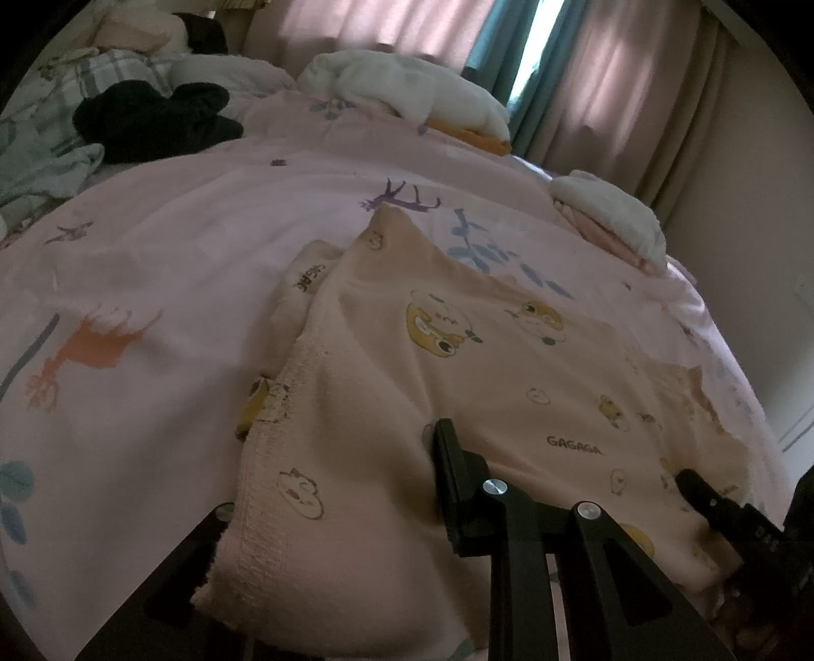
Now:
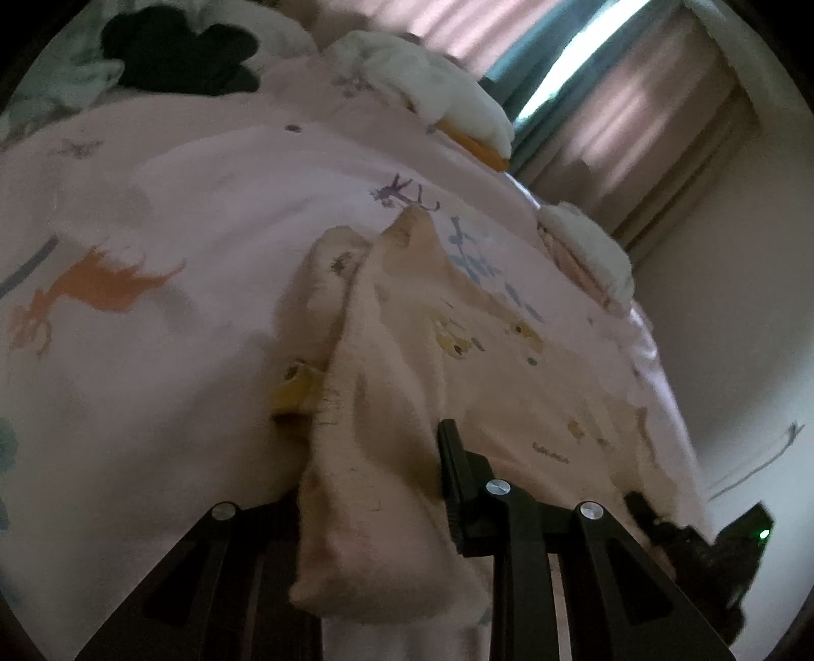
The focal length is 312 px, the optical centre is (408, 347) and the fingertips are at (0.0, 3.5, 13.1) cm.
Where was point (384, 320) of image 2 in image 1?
[349, 328]
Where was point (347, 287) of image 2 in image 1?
[310, 300]
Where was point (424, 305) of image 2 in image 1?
[405, 305]
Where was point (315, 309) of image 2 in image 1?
[276, 324]
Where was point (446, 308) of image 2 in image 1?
[434, 304]
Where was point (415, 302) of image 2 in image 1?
[393, 304]
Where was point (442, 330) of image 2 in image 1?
[424, 328]
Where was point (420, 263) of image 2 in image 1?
[403, 261]
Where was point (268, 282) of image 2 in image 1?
[242, 311]
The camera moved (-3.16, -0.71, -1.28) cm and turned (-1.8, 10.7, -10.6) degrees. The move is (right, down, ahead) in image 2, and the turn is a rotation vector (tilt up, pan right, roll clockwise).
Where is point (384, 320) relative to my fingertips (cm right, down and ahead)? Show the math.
Match in image 1: (349, 328)
Lens distortion: small
Without the rotation = (349, 328) rotated by (1.8, -10.7, 10.6) degrees = (292, 300)
Disparity in x = 292 - 384 = -92 px
Pixels from centre = 292 - 408 = -116 px
Depth = (focal length * move right - pixels from centre * move ahead) / disparity = (312 * (-3.16) - (-116) * (-1.28)) / (-92) = (-985.92 - 148.48) / (-92) = -1134.4 / (-92) = 12.3 cm
Right of the camera = (x - centre x) * depth / focal length = (384 - 408) * 12.3 / 312 = -0.9 cm
Down from the camera = (y - centre y) * depth / focal length = (320 - 347) * 12.3 / 312 = -1.1 cm
Offset = (right, down, depth) - fingertips = (-0.9, -1.1, 12.3) - (0.0, 3.5, 13.1) = (-0.9, -4.6, -0.8) cm
Would closing now pinch that exact spot? no
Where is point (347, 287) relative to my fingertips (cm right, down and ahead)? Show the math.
Match in image 1: (310, 300)
Lens distortion: small
Without the rotation = (310, 300) rotated by (1.8, -10.7, 10.6) degrees = (253, 261)
Disparity in x = 253 - 347 = -94 px
Pixels from centre = 253 - 408 = -155 px
Depth = (focal length * move right - pixels from centre * move ahead) / disparity = (312 * (-3.16) - (-155) * (-1.28)) / (-94) = (-985.92 - 198.4) / (-94) = -1184.32 / (-94) = 12.6 cm
Right of the camera = (x - centre x) * depth / focal length = (347 - 408) * 12.6 / 312 = -2.5 cm
Down from the camera = (y - centre y) * depth / focal length = (287 - 347) * 12.6 / 312 = -2.4 cm
Offset = (right, down, depth) - fingertips = (-2.5, -2.4, 12.6) - (0.0, 3.5, 13.1) = (-2.5, -5.9, -0.5) cm
Would closing now pinch that exact spot? no
